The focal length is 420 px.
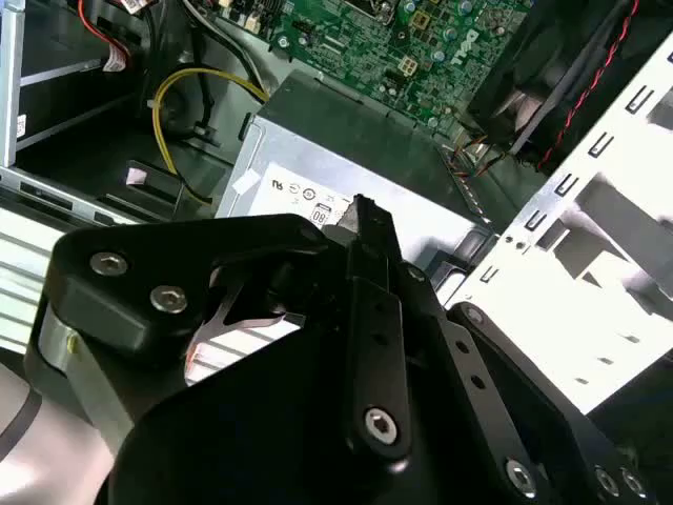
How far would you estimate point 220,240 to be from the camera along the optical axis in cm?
9.9

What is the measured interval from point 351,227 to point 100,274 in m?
0.09

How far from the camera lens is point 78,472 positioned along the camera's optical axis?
0.39 m

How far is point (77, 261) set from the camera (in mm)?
75

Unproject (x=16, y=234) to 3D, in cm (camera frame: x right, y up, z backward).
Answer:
(-17.5, 0.8, -22.6)

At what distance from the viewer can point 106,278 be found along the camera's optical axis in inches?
2.93

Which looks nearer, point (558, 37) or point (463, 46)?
point (558, 37)

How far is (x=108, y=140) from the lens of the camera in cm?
30.3

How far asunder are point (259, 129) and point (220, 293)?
0.410 feet

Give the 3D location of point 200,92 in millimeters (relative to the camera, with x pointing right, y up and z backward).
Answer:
(-111, 129, -342)

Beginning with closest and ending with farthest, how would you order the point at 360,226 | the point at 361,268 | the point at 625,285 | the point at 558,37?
the point at 361,268 → the point at 360,226 → the point at 558,37 → the point at 625,285

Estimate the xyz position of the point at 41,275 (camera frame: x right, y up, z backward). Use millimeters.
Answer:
(-173, -15, -242)

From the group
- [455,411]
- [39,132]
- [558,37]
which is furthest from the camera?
[39,132]

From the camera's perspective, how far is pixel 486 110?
0.26 m

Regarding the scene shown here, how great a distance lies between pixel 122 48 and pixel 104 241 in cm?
24.6

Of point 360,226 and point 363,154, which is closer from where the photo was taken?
point 360,226

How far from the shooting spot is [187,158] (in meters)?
0.35

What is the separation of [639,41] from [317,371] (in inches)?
7.67

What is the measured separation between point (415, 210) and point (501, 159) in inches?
3.36

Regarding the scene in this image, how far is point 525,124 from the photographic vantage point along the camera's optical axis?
198 mm

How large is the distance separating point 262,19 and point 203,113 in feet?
0.31

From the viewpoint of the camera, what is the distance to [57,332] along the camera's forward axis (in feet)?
0.26

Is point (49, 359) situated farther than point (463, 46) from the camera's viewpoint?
No
